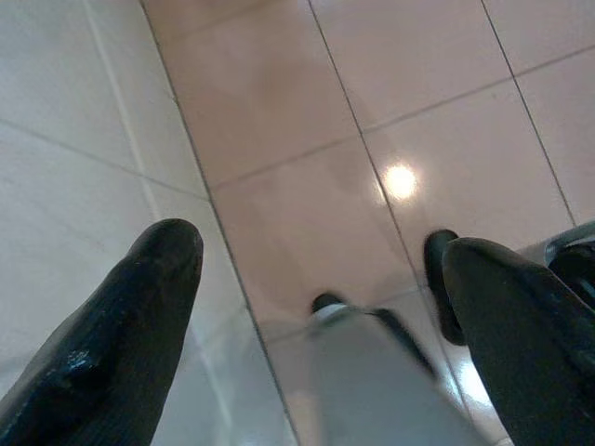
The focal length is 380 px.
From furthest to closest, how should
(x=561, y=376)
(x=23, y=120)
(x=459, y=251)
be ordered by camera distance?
(x=23, y=120) > (x=459, y=251) > (x=561, y=376)

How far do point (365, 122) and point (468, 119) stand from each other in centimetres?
17.2

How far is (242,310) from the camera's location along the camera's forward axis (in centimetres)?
61.5

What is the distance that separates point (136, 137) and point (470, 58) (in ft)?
1.824

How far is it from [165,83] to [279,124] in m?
0.205

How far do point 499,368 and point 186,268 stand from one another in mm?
70

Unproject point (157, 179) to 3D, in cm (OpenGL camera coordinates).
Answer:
(-16.4, 4.9, -43.2)

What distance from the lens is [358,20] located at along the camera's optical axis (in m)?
0.656

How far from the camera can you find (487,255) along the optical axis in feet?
0.272

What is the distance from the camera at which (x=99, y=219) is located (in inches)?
11.15

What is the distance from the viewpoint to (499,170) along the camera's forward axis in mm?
635

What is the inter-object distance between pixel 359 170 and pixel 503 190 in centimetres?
24.3

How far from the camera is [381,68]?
65.1 centimetres

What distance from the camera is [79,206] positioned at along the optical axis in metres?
0.263

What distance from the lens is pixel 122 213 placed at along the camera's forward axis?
0.323 metres

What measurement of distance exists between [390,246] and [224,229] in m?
0.285

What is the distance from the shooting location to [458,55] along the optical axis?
643 mm

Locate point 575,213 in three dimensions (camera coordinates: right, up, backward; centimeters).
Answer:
(46.1, 1.5, -63.0)

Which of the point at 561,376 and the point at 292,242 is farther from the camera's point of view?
the point at 292,242

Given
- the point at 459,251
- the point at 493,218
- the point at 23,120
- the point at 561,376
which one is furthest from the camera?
the point at 493,218

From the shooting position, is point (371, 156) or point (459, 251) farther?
point (371, 156)

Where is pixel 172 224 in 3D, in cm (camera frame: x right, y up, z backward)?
(-3.3, -0.1, -9.6)

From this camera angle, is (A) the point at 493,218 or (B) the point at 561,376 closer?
(B) the point at 561,376
